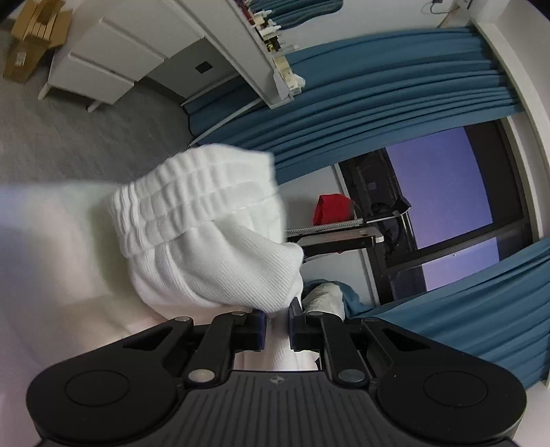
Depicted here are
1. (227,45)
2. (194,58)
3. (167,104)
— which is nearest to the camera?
(227,45)

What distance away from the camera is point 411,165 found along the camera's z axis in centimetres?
177.6

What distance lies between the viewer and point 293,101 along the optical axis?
1664 mm

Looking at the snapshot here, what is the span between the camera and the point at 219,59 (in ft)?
4.543

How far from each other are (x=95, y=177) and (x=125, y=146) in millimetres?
307

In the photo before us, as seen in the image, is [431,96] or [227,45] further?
[431,96]

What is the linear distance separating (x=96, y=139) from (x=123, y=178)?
247mm

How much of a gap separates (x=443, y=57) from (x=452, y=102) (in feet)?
1.543

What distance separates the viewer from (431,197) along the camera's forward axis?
175.5cm

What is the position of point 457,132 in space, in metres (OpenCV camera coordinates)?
(1.441, -0.911, 1.635)

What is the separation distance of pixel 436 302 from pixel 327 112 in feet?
4.899

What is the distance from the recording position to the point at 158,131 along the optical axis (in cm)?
139.5

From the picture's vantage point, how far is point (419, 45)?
1396mm

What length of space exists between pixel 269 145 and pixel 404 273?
1376 mm

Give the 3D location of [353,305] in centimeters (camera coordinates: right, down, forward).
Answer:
(43.7, 38.0, 151.6)

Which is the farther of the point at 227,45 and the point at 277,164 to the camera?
the point at 277,164

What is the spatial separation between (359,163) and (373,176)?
145mm

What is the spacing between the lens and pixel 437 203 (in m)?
1.742

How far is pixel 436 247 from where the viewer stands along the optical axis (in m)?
1.734

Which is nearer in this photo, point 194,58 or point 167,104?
point 194,58

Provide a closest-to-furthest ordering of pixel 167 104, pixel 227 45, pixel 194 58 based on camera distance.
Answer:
pixel 227 45 → pixel 194 58 → pixel 167 104

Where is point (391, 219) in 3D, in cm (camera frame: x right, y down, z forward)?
(62.2, -13.3, 138.4)

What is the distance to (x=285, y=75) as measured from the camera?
1.379 m
